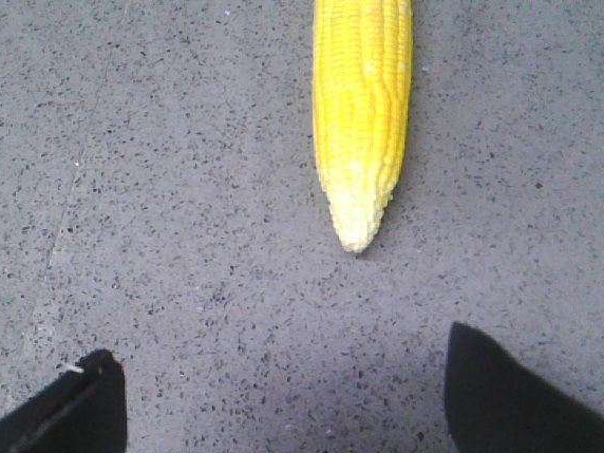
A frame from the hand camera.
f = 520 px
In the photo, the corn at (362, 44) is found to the right of the gripper.
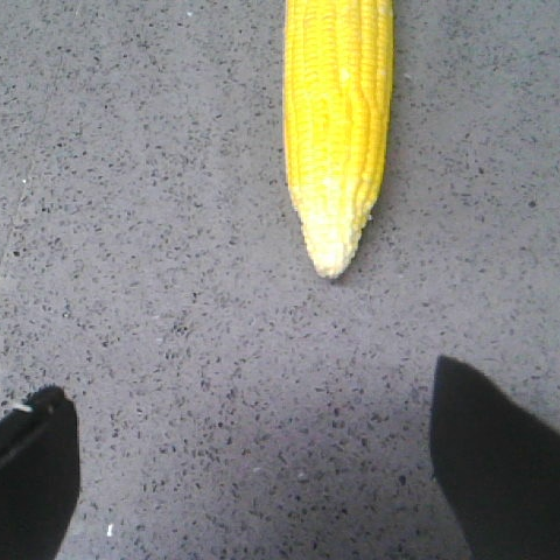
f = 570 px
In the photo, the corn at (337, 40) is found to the right of the gripper.
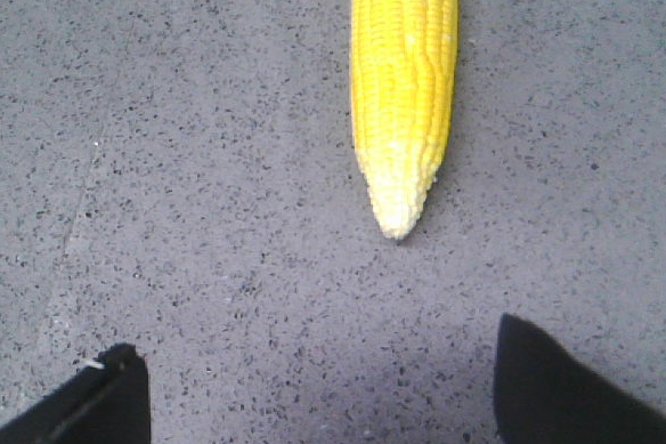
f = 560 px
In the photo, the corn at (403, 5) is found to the right of the gripper.
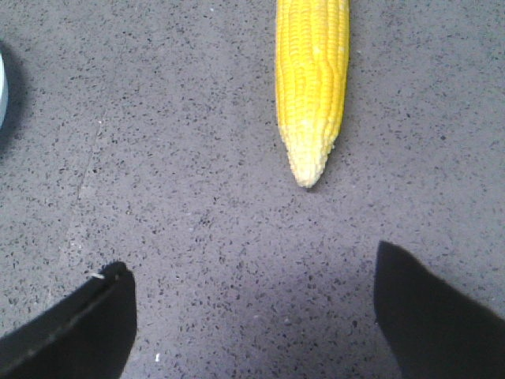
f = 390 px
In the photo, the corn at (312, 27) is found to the right of the gripper.
